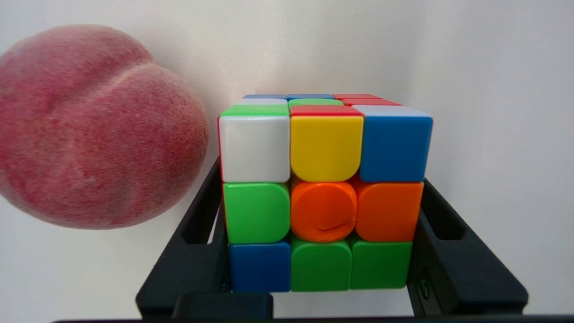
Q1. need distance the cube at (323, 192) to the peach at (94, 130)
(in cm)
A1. 6.7cm

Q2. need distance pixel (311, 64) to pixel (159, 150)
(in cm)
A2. 8.2cm

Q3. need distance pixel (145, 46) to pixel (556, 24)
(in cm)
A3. 19.2cm

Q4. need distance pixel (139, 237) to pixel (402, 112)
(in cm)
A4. 16.0cm

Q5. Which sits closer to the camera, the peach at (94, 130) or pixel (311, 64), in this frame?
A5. The peach at (94, 130)

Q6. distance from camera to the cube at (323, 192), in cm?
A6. 8.4cm

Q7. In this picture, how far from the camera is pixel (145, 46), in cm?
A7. 14.1cm

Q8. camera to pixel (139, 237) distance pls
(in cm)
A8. 17.0cm

